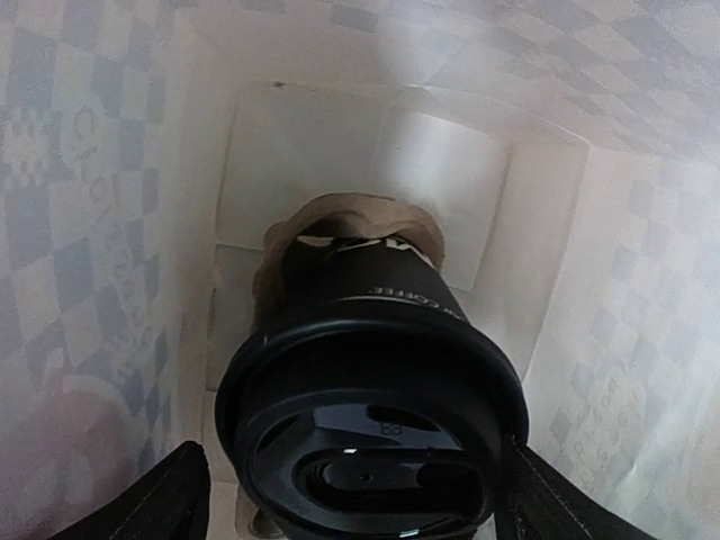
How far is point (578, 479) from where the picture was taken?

Approximately 13.6 cm

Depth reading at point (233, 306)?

Approximately 21.1 cm

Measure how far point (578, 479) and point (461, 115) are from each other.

Approximately 18.3 cm

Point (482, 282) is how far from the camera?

Approximately 22.0 cm

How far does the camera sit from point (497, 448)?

Approximately 8.3 cm

